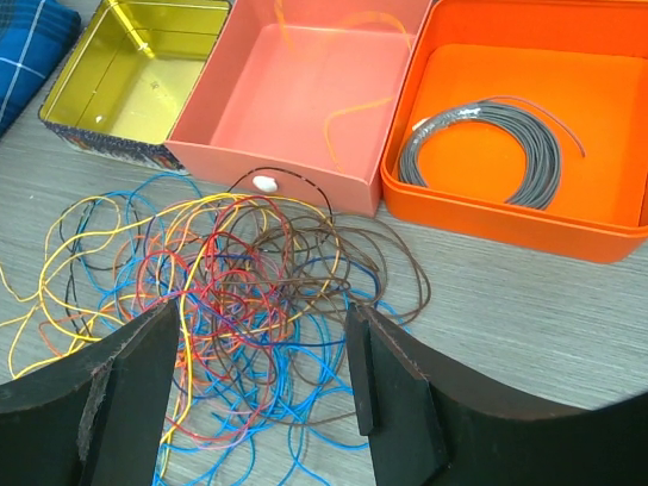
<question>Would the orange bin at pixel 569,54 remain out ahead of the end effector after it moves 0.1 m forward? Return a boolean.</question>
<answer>true</answer>
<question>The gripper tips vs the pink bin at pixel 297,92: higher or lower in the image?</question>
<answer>lower</answer>
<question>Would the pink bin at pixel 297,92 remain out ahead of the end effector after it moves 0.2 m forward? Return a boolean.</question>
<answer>true</answer>
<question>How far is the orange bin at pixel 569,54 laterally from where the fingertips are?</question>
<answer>255 mm to the right</answer>
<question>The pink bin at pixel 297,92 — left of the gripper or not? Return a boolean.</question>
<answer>false</answer>
